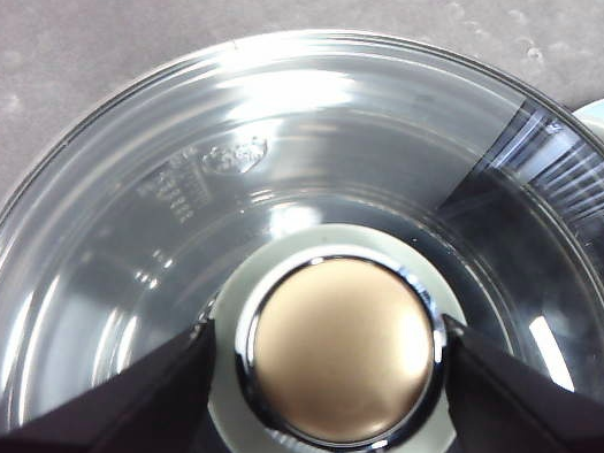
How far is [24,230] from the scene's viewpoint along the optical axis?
0.173 m

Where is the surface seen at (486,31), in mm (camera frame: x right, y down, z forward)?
(133, -141, 374)

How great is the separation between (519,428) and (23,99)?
36.9cm

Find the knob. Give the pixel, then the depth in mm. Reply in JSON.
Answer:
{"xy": [341, 347], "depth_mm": 114}

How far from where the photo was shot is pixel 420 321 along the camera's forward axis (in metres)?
0.115

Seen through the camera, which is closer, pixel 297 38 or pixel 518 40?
pixel 297 38

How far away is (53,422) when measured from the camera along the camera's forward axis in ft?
0.277

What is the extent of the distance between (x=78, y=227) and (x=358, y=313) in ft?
0.338

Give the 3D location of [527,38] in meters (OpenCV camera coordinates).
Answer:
(0.162, -0.136, 0.372)

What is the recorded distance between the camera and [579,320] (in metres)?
0.181

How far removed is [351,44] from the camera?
0.170m

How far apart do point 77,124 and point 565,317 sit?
0.177 m

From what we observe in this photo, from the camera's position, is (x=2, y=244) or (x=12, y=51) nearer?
(x=2, y=244)

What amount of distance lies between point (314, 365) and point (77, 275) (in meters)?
0.094

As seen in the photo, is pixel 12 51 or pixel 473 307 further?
pixel 12 51

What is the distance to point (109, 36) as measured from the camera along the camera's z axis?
0.372m

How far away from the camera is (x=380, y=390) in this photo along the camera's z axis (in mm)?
112

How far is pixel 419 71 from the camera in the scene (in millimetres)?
168
